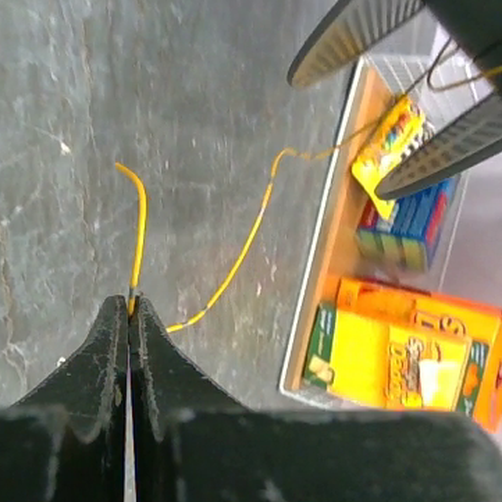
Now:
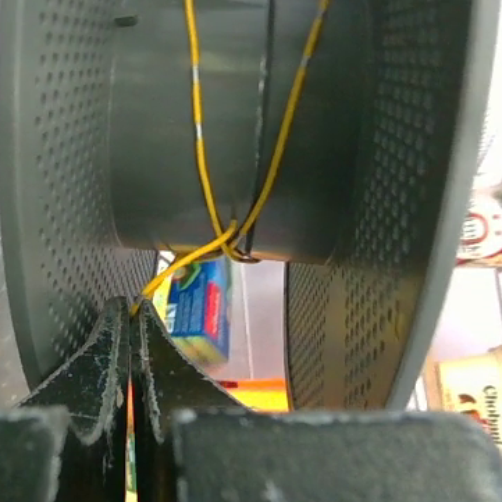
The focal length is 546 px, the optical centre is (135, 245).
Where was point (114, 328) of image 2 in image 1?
on the gripper
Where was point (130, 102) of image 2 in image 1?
out of view
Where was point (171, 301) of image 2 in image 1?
[395, 200]
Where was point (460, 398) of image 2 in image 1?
out of view
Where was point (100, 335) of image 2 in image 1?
on the gripper
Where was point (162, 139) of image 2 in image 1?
out of view
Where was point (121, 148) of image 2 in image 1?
out of view
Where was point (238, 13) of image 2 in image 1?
out of view
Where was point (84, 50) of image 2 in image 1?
out of view
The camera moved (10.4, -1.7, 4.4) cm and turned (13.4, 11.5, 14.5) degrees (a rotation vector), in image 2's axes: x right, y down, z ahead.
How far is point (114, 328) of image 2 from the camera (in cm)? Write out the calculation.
In image 1: it moves with the camera, so can't triangulate
Estimated depth ≈ 12.1 cm
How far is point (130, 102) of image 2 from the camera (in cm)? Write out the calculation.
In image 1: out of view, so can't triangulate
Estimated depth ≈ 14.4 cm
